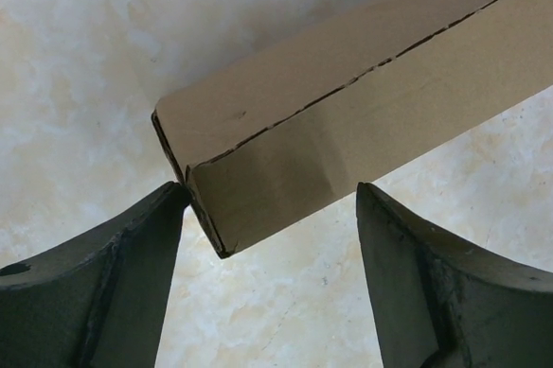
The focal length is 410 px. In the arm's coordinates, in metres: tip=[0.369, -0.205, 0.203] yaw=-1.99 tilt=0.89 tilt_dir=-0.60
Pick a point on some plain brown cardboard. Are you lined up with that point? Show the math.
Plain brown cardboard: pixel (301, 122)
Going straight down, the gripper lands at: (268, 194)
Offset right in the picture ≈ 0.011 m
Offset up in the picture ≈ 0.026 m
Picture right, in the arm's axes = (cos(yaw), sin(yaw)) = (cos(-1.99), sin(-1.99)) = (-0.407, -0.913)
Picture up, in the arm's axes = (-sin(yaw), cos(yaw)) = (0.913, -0.407)
Move = offset right × picture right + offset up × picture up = 0.011 × (-0.407, -0.913) + 0.026 × (0.913, -0.407) = (0.019, -0.021) m
New position = tip + move = (0.369, -0.205) + (0.019, -0.021) = (0.388, -0.226) m
Length of the move = √(0.019² + (-0.021)²) = 0.028 m
Lined up (within 0.02 m)? 0.028 ≥ 0.02, so no
